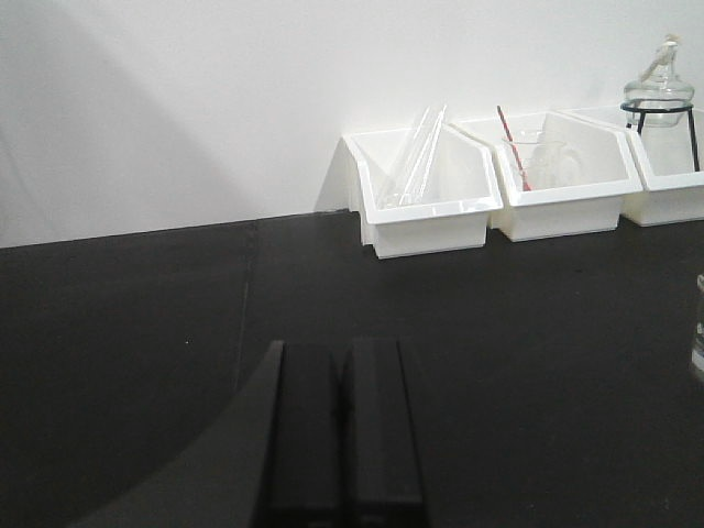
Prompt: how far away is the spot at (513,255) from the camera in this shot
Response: about 61.6 centimeters

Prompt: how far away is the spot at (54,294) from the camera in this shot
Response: about 62.7 centimeters

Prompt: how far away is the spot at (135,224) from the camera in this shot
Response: about 80.7 centimeters

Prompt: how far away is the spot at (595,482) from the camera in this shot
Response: about 32.0 centimeters

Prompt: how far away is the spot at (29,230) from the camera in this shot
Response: about 78.6 centimeters

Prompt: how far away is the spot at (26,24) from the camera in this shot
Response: about 69.1 centimeters

